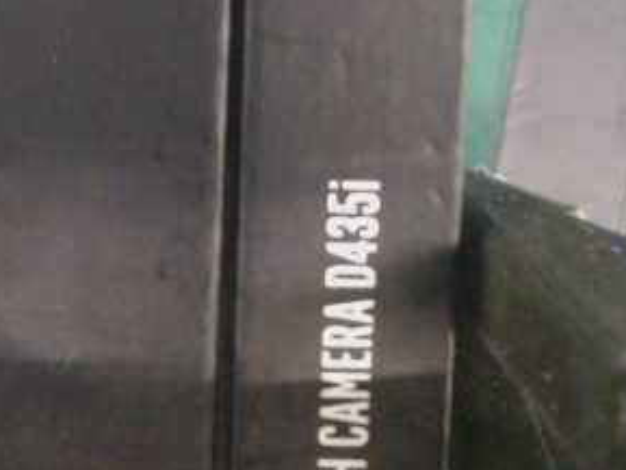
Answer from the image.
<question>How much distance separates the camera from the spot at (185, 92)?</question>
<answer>11.7 cm.</answer>
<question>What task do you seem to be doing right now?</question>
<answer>It isn't clear, but I seem to be close up to a dark box, perhaps to pick it up or look at it.</answer>
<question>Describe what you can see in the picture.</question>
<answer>A blurry close-up shows a dark box with white sideways lettering that includes "CAMERA D435i", with a dark surface and patches of green and grey to its right.</answer>
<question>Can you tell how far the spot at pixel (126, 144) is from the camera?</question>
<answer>11.7 cm.</answer>
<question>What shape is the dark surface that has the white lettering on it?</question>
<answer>Flat and rectangular, with straight sides</answer>
